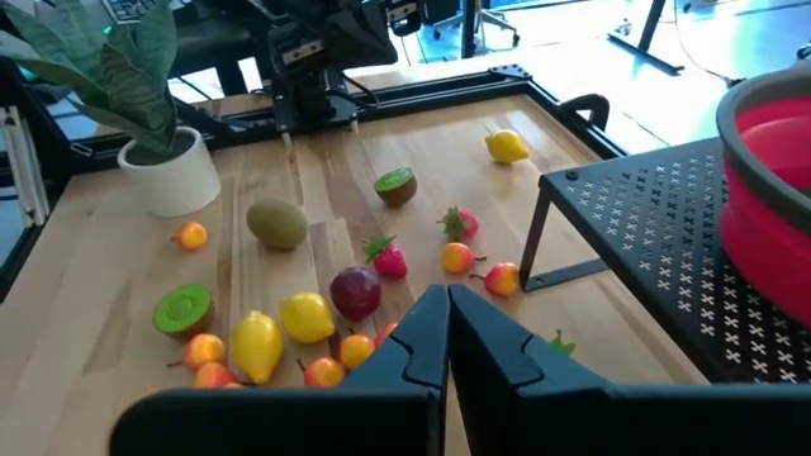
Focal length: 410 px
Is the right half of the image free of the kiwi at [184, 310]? Yes
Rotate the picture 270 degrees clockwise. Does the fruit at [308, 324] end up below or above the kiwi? Above
